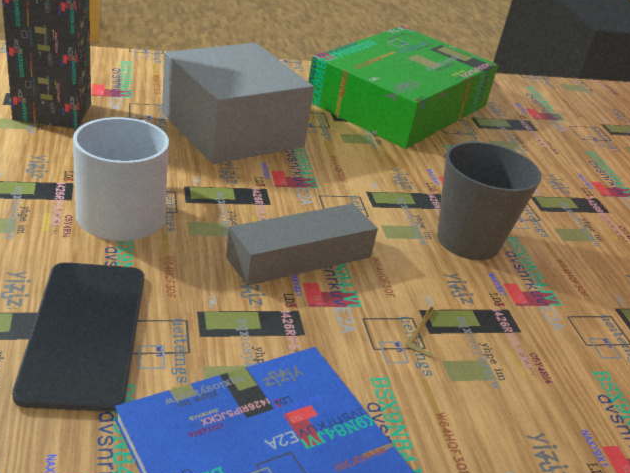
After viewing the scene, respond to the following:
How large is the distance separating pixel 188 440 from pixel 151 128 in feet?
1.052

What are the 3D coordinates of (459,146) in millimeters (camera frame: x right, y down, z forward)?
(141, -88, 761)

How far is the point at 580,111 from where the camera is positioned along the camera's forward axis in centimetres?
111.1

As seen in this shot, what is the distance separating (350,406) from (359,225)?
210 mm

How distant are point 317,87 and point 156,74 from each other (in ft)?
0.689

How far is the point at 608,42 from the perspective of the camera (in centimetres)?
193.5

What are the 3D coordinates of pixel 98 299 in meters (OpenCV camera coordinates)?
(-0.174, 0.051, 0.615)

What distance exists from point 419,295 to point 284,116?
274 millimetres

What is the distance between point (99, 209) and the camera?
2.227 feet

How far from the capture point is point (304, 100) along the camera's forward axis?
0.857 meters

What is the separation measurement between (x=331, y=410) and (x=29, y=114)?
50.7 cm

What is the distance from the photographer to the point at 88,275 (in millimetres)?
637

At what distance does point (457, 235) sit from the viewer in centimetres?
74.7

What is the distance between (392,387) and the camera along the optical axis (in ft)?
1.958

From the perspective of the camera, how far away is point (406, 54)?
40.13 inches

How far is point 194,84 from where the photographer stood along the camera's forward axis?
826 mm

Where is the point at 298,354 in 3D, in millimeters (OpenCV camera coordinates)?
(-13, 91, 590)
